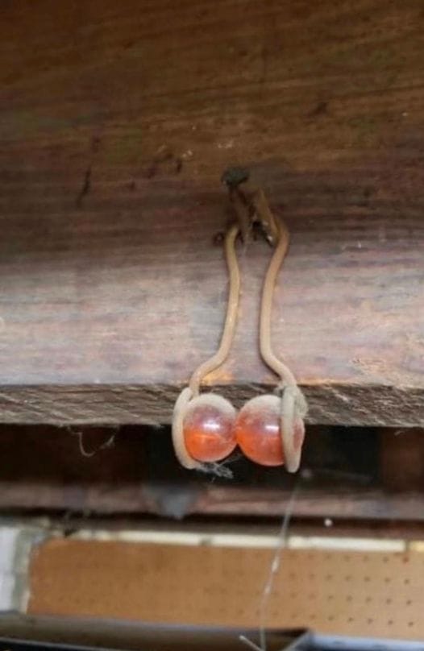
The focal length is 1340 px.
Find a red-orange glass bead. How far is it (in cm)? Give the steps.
Position in the image: (209, 428)
Opposite edges: (209, 393), (209, 461)
Apparent size = 461 - 393 = 68 px
Real size ≈ 1.8 cm
Distance from the camera = focal length * real size / apparent size = 1340 * 1.8 / 68 = 35.5 cm
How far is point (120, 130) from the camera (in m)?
0.409
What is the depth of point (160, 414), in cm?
38.5
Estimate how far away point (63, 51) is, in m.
0.426
